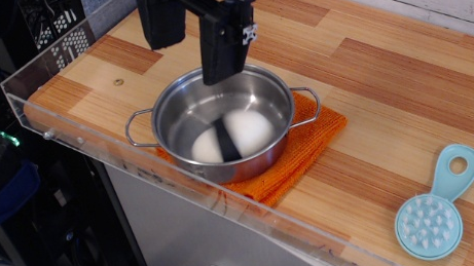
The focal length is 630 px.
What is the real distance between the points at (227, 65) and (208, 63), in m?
0.02
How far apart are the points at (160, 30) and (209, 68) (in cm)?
5.8
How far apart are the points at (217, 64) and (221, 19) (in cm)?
3.0
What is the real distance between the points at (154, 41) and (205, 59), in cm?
5.7
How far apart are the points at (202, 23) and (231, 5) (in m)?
0.02
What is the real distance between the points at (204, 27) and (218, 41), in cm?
1.1
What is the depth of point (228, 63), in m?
0.37
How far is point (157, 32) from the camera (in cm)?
39.1
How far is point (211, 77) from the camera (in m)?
0.36
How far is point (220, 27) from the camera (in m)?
0.34
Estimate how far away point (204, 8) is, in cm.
35.1
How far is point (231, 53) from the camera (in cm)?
36.7
